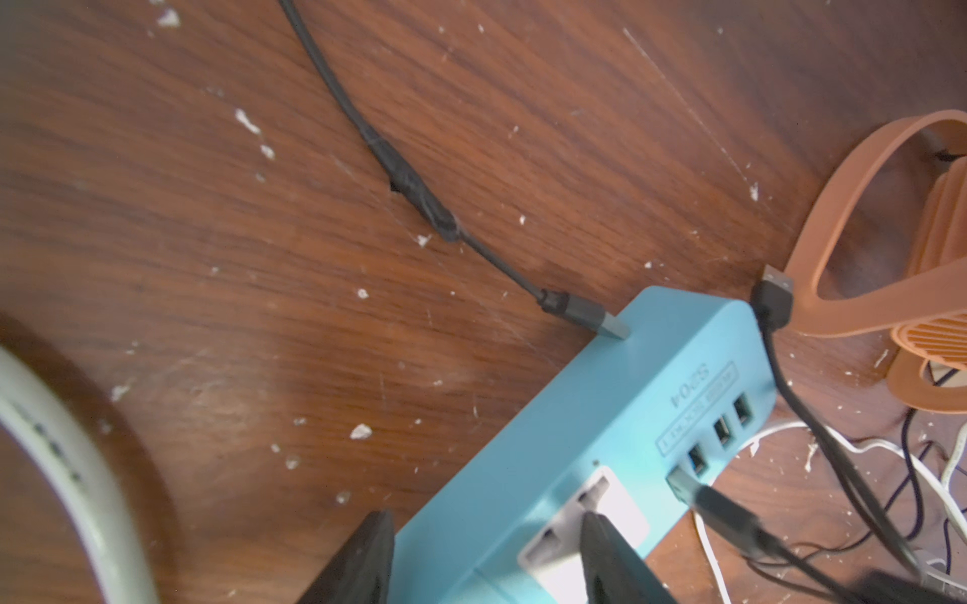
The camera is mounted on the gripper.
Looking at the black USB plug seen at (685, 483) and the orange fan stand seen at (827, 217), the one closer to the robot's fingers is the black USB plug.
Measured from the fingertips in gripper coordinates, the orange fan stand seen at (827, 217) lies 0.160 m to the right, 0.055 m up and 0.097 m forward.
